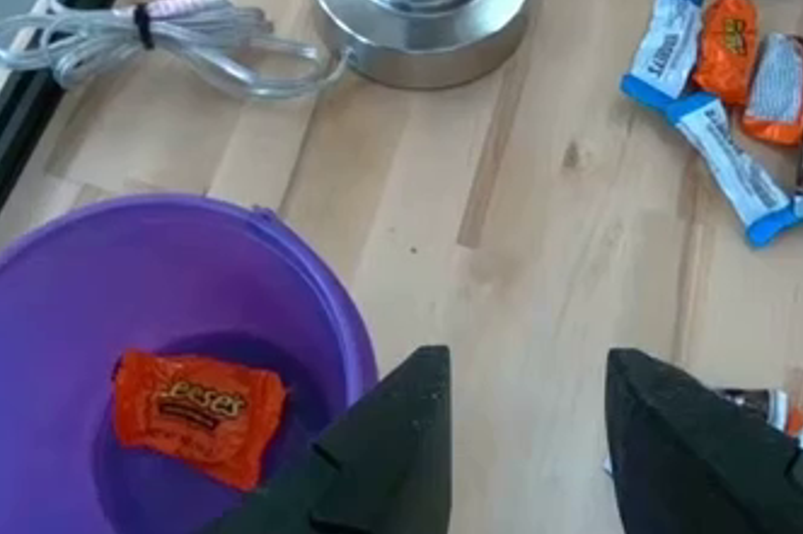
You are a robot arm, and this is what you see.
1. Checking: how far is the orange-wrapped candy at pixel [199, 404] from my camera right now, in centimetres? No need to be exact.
I'd say 35cm.
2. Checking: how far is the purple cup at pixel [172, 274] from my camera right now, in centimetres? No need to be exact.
I'd say 33cm.
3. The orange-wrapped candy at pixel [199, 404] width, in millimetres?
It's about 45mm across.
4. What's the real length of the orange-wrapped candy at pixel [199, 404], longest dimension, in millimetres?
It's 73mm long.
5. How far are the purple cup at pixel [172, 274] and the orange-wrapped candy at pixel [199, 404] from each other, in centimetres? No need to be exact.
Roughly 6cm.
